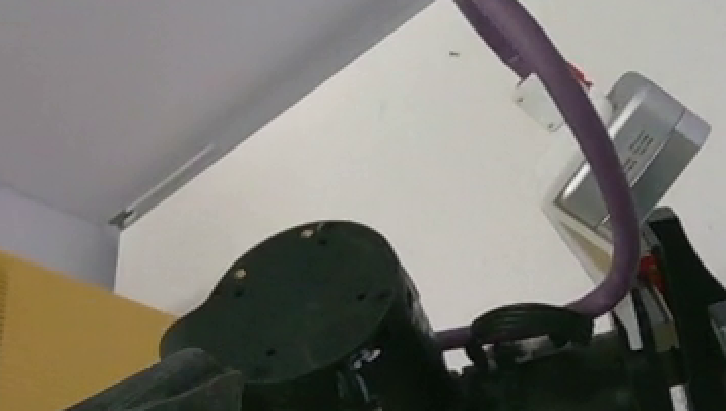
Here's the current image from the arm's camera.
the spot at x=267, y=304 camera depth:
23.7 centimetres
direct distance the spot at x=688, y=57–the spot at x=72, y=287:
51.8 centimetres
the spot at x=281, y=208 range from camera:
82.4 centimetres
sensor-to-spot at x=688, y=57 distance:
54.0 centimetres
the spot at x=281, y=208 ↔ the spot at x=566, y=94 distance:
60.9 centimetres
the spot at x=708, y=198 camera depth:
49.1 centimetres
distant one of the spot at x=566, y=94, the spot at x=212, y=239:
The spot at x=212, y=239
